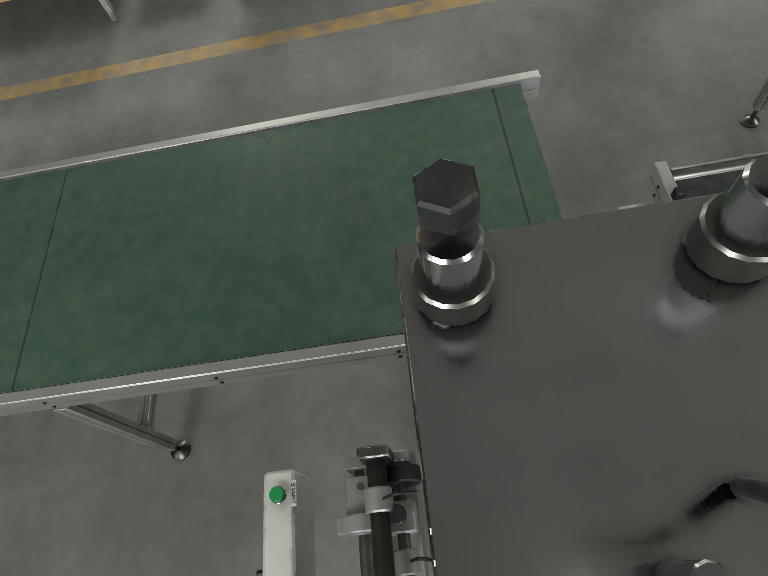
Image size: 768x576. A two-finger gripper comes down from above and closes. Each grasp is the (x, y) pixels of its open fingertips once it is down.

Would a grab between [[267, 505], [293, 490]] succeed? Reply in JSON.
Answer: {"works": true}

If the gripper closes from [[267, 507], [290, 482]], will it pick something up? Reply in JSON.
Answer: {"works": true}

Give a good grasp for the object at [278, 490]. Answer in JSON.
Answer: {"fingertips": [[274, 508], [284, 481]]}

